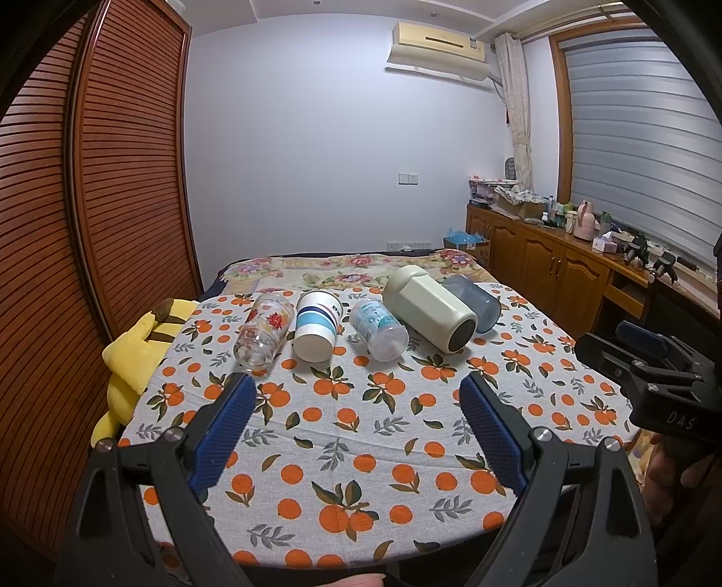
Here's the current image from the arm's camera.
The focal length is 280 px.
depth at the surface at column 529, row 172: 184 centimeters
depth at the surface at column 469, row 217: 235 centimeters
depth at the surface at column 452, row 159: 215 centimeters
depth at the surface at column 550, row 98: 136 centimeters
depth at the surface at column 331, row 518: 17 centimeters
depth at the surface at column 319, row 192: 213 centimeters
